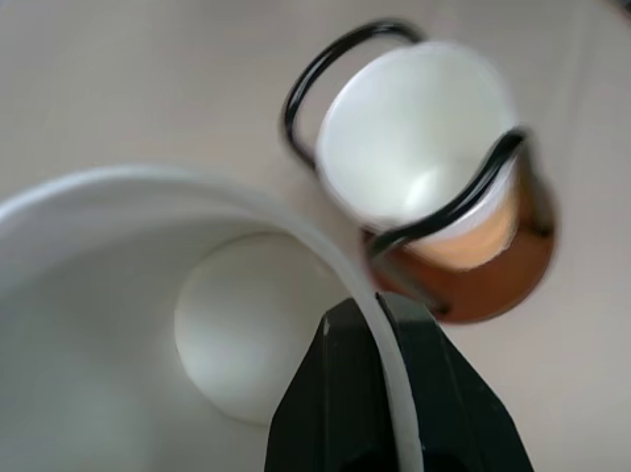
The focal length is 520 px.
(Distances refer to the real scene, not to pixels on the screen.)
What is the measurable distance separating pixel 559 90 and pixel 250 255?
0.771ft

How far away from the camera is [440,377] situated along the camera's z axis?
6.5 cm

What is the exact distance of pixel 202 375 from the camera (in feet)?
0.43

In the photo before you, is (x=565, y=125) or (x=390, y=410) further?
(x=565, y=125)

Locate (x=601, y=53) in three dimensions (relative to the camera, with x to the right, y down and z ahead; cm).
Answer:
(15.5, -10.0, 28.5)

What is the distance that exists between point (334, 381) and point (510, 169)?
5.18 inches

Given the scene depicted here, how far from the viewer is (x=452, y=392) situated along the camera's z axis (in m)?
0.06

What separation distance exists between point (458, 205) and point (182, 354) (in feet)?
0.29

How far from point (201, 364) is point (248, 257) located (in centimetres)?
3.1

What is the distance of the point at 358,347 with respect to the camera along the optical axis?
0.07 metres

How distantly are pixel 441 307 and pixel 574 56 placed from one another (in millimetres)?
159

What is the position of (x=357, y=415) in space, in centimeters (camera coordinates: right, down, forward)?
(0.5, 2.2, 6.2)

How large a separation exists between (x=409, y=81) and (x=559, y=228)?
0.393 feet

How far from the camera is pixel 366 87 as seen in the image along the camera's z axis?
0.20m

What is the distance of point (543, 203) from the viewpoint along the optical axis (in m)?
0.27

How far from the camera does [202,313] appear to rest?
13.1 centimetres

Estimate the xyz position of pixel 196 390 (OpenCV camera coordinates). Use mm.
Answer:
(-31, 40, 132)

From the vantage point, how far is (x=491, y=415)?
0.206ft

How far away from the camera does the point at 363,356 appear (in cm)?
6.8
